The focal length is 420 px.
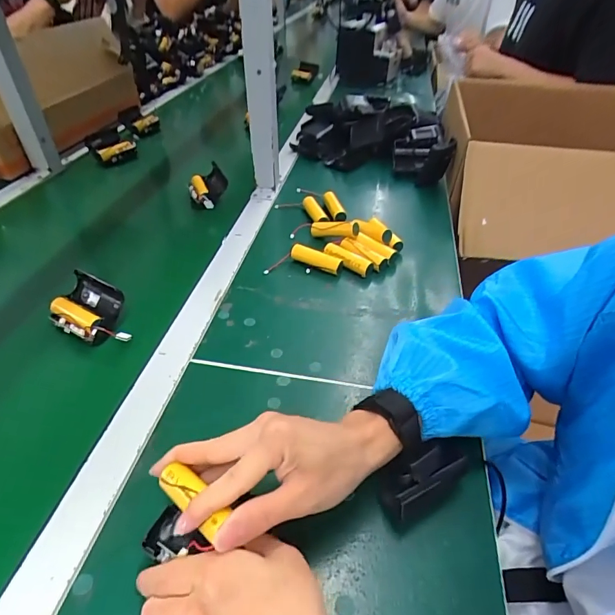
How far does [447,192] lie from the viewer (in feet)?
2.451

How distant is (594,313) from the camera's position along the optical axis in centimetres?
30.2

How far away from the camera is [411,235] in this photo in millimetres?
662

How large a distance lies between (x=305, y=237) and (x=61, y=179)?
1.728ft

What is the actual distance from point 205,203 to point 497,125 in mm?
727

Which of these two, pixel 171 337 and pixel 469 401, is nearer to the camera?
pixel 469 401

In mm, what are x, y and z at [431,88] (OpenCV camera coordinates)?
(403, -709, 1353)

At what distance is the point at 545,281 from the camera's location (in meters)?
0.375

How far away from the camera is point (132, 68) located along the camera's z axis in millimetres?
1141

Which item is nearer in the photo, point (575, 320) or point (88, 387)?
point (575, 320)

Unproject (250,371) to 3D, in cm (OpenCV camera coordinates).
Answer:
(-6.0, 6.7, 44.1)

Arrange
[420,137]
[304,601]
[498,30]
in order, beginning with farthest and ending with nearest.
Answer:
[498,30] → [420,137] → [304,601]

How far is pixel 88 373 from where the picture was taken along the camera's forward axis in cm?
45.0

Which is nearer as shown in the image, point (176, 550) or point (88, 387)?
point (176, 550)

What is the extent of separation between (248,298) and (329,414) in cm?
19.2

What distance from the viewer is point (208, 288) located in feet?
1.757

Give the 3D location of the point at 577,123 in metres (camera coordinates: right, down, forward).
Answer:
(0.650, -0.444, 1.005)

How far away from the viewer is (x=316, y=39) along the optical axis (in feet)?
6.918

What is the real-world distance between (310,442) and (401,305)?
282mm

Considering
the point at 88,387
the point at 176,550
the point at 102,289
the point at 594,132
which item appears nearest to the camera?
the point at 176,550

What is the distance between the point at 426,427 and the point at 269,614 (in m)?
0.174

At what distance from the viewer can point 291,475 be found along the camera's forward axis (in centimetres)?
26.8

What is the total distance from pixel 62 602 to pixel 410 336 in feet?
1.055
